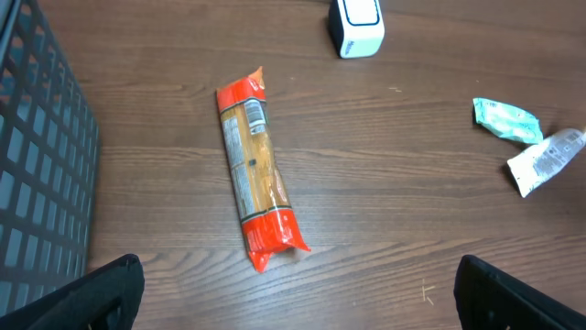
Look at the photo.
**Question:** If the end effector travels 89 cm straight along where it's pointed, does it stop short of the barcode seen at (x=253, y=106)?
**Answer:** No

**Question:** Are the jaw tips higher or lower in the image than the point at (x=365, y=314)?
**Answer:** Higher

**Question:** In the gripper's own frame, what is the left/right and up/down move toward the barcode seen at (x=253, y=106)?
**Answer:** Left: 6.3 cm; down: 4.8 cm

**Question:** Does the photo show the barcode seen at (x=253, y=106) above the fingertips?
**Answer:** Yes

